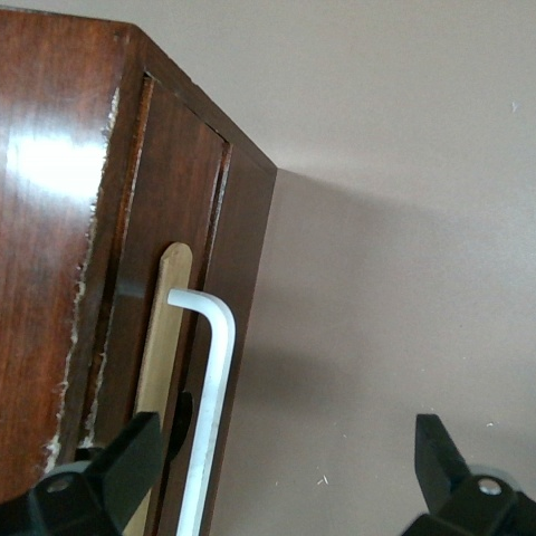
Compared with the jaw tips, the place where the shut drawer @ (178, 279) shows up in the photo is higher.
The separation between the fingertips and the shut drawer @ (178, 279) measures 0.087 metres.
